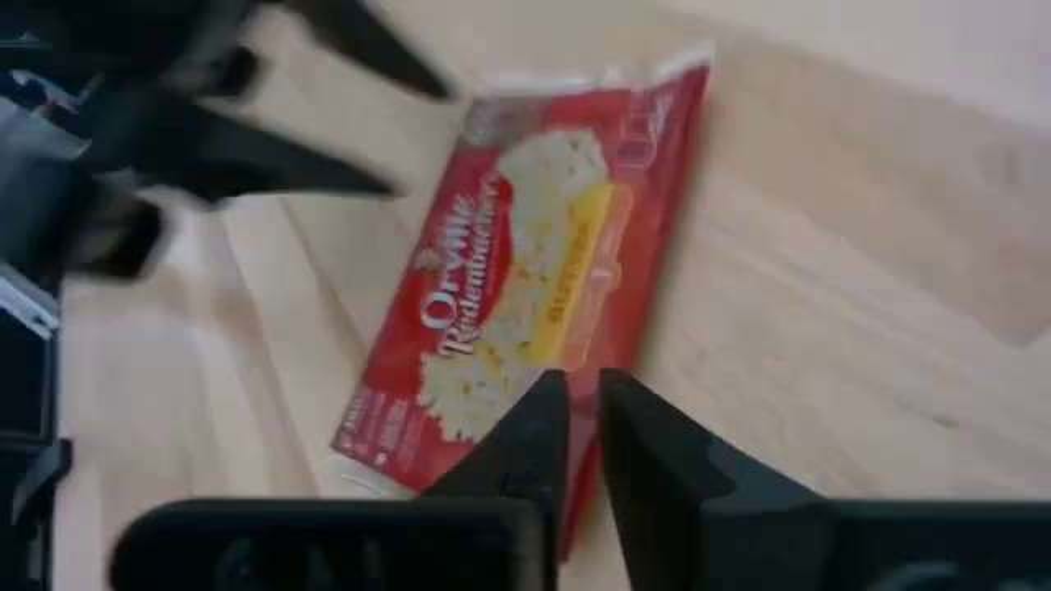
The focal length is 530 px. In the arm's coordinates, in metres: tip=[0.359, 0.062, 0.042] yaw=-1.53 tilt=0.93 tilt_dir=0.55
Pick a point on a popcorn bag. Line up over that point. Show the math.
Popcorn bag: at (531, 278)
Going straight down, the gripper lands at: (669, 428)
Error right in the picture ≈ -0.040 m
Error up in the picture ≈ 0.053 m
Picture right, in the arm's axes = (cos(yaw), sin(yaw)) = (cos(-1.53), sin(-1.53)) = (0.041, -0.999)
Picture up, in the arm's axes = (-sin(yaw), cos(yaw)) = (0.999, 0.041)
Move = error right × picture right + error up × picture up = -0.040 × (0.041, -0.999) + 0.053 × (0.999, 0.041) = (0.051, 0.042) m
Goal = tip + move = (0.359, 0.062) + (0.051, 0.042) = (0.410, 0.104) m
Length of the move = √(0.051² + 0.042²) = 0.066 m
Already lined up (within 0.02 m)? 0.066 ≥ 0.02, so no
